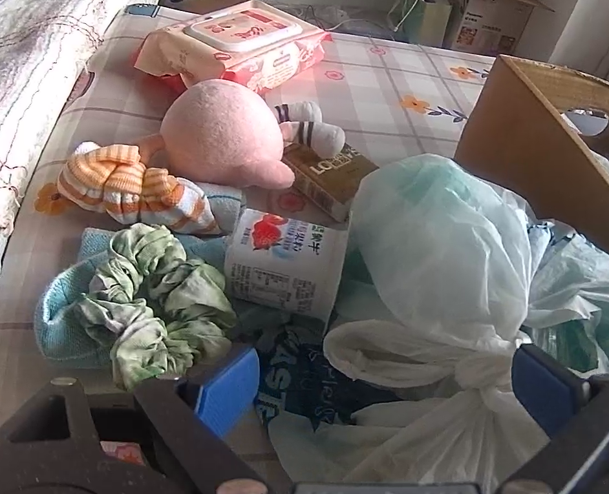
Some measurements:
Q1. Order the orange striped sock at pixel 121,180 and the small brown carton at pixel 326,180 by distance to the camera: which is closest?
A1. The orange striped sock.

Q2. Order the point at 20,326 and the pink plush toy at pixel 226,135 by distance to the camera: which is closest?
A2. The point at 20,326.

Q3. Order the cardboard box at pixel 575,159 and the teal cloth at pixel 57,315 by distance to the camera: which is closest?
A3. The teal cloth.

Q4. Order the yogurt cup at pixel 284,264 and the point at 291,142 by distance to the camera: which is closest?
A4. The yogurt cup at pixel 284,264.

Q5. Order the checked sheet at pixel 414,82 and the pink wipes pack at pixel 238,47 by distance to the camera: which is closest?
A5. The pink wipes pack.

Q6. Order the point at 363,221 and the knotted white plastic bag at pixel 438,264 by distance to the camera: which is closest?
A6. The knotted white plastic bag at pixel 438,264.

